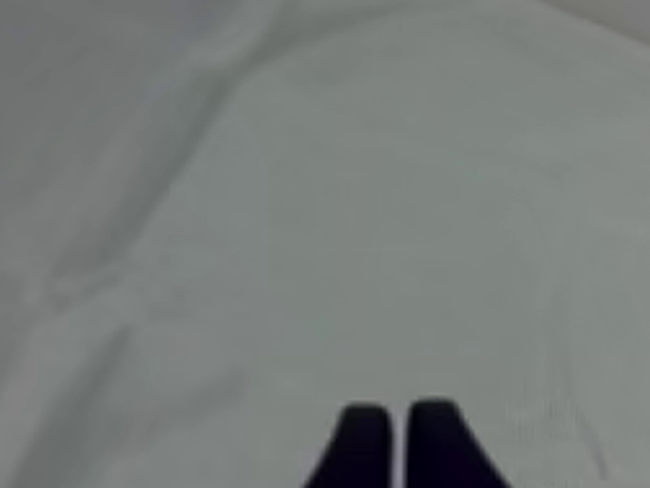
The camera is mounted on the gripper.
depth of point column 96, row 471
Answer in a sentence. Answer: The camera is 309mm from point column 96, row 471.
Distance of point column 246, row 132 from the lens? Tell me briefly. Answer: Maybe 436mm.
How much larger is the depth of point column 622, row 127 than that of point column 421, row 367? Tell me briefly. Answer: 138mm farther.
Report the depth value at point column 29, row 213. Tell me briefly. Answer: About 378mm.
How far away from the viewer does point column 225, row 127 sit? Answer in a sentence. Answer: It's about 435mm away.
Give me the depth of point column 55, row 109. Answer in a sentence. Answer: I'd say 423mm.
